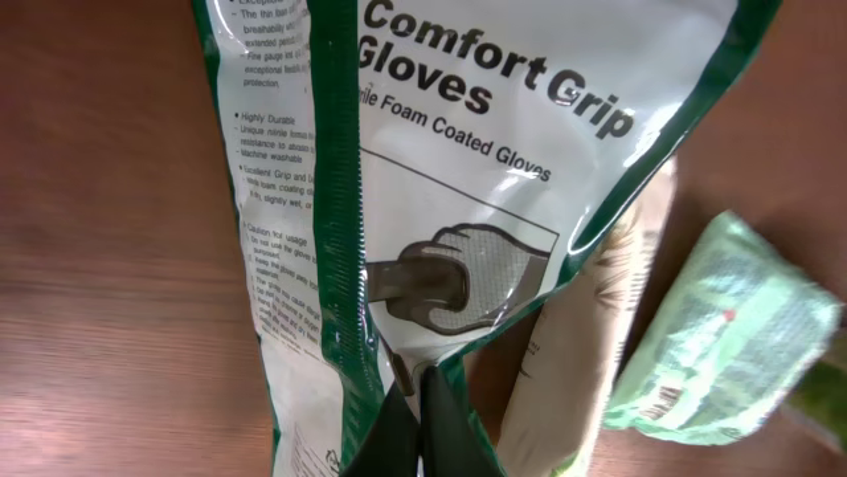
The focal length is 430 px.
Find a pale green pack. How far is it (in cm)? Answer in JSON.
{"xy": [743, 329], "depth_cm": 21.8}
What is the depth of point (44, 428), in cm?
22.0
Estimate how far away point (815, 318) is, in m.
0.21
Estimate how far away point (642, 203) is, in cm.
19.5
